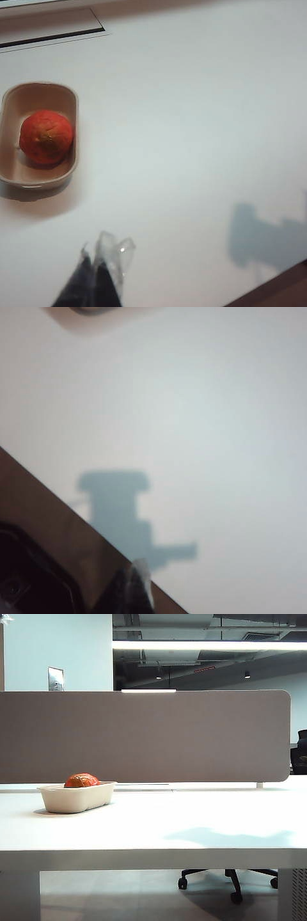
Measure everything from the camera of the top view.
1. Work out how far left or right the paper lunchbox located at <4, 144> is from the claw.
A: left by 6.3 inches
B: right by 6.3 inches
A: left by 6.3 inches
2. How long is a straight line from the fingertips to the orange located at <46, 136>?
A: 18.3 inches
B: 12.6 inches
B: 12.6 inches
3. How far to go forward till I'm level with the paper lunchbox located at <4, 144>?
A: 12.2 inches
B: 17.8 inches
C: 26.0 inches
D: 8.4 inches
A: 12.2 inches
